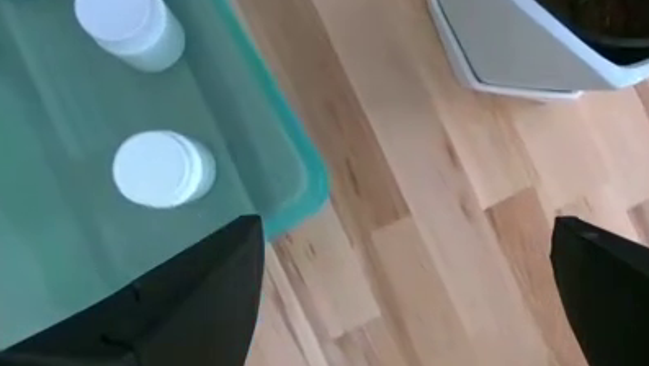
What is the depth value of the point at (x=468, y=218)? (in cm) Round it.
Answer:
roughly 34 centimeters
If I'm looking through this camera, how far away is the point at (x=304, y=85)? (in cm) Round it.
Answer:
roughly 34 centimeters
60 centimeters: is the point at (x=416, y=33) farther than that from the camera?
Answer:
no
The point at (x=262, y=30) is how far from the camera? (in cm) Round it.
Answer:
roughly 34 centimeters
